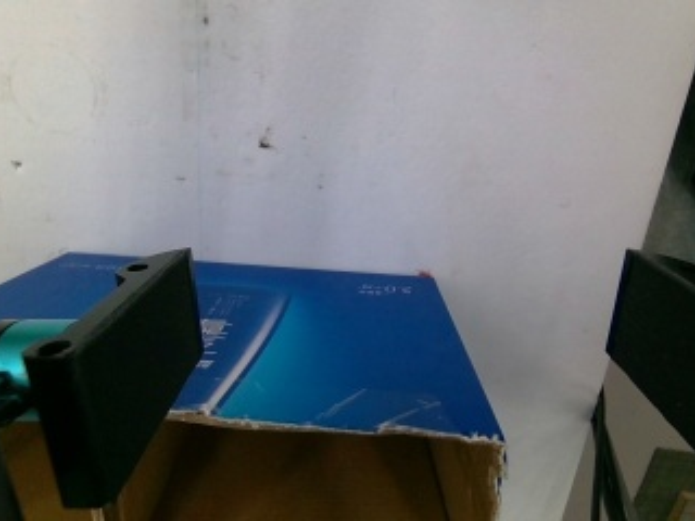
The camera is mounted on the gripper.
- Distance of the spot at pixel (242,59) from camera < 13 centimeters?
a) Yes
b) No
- b) No
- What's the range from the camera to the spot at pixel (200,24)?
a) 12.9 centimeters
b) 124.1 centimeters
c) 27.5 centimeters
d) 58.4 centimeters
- c) 27.5 centimeters
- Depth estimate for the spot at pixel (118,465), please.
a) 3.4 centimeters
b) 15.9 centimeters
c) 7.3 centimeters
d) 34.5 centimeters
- c) 7.3 centimeters
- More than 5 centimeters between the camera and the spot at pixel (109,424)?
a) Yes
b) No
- a) Yes
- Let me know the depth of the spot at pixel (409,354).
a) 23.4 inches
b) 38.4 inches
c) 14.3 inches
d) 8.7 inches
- d) 8.7 inches
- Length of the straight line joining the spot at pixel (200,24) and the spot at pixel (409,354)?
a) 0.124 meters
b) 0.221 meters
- b) 0.221 meters
